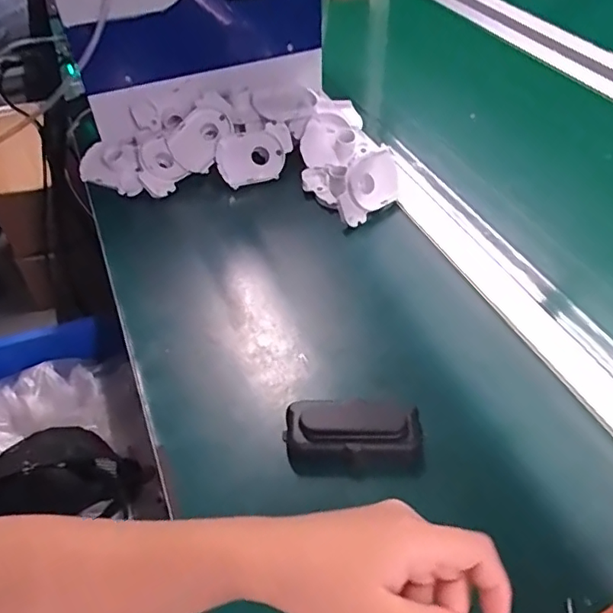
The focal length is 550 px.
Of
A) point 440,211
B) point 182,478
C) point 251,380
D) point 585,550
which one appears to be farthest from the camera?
point 440,211

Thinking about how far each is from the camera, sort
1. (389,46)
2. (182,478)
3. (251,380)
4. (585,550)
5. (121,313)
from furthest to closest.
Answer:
(389,46)
(121,313)
(251,380)
(182,478)
(585,550)

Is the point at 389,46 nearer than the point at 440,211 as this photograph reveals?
No

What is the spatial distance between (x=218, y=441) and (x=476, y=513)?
8.41 inches

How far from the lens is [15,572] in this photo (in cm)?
29.1

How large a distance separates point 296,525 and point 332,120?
544 mm

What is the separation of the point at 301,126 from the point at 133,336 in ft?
1.12

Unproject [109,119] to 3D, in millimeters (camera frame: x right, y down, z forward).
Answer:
(-245, -233, 688)

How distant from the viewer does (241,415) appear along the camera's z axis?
1.578 feet

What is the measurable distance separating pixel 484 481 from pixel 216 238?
40.0 cm

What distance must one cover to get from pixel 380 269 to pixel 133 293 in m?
0.27

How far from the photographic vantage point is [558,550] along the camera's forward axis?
0.39 m

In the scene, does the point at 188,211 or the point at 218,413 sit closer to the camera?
the point at 218,413

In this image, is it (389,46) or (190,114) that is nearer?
(190,114)

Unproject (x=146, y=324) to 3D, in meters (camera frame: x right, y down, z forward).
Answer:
(-0.161, 0.018, 0.555)

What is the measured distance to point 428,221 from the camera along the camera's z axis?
2.097 feet

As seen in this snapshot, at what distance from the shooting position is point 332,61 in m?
1.39

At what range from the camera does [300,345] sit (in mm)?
521

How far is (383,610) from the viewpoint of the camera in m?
0.26

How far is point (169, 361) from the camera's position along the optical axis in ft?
1.74

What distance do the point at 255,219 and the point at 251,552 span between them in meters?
0.44

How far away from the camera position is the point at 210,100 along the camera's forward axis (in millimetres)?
686

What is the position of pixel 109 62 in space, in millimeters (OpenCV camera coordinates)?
(-230, -286, 646)
